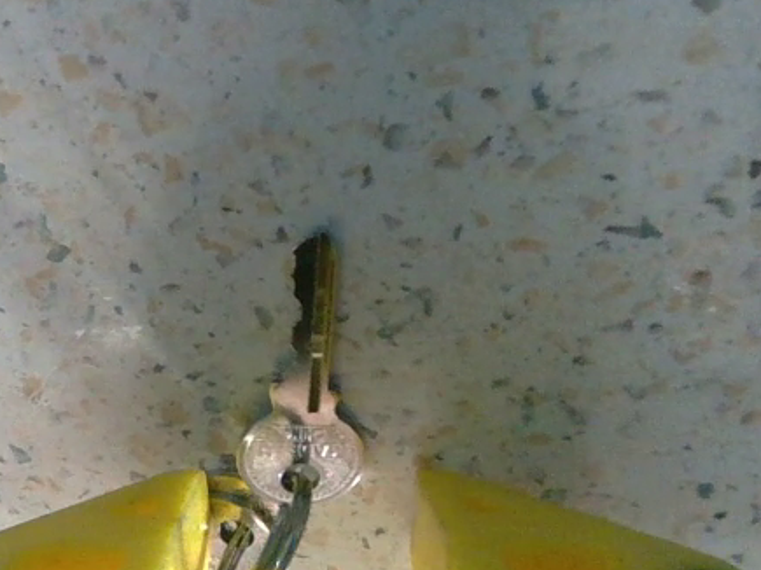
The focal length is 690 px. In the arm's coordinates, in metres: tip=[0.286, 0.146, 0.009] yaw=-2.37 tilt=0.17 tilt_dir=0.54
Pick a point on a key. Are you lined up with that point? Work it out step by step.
Key: pixel (301, 430)
Where the gripper would land: (304, 504)
Offset right in the picture ≈ 0.000 m
Offset up in the picture ≈ 0.011 m
Picture right, in the arm's axes = (cos(yaw), sin(yaw)) = (cos(-2.37), sin(-2.37)) = (-0.717, -0.697)
Picture up, in the arm's axes = (-sin(yaw), cos(yaw)) = (0.697, -0.717)
Move = offset right × picture right + offset up × picture up = 0.000 × (-0.717, -0.697) + 0.011 × (0.697, -0.717) = (0.008, -0.008) m
Goal = tip + move = (0.286, 0.146) + (0.008, -0.008) = (0.294, 0.138) m
Length of the move = √(0.008² + (-0.008)²) = 0.011 m
Lined up (within 0.02 m)? 0.011 < 0.02, so yes
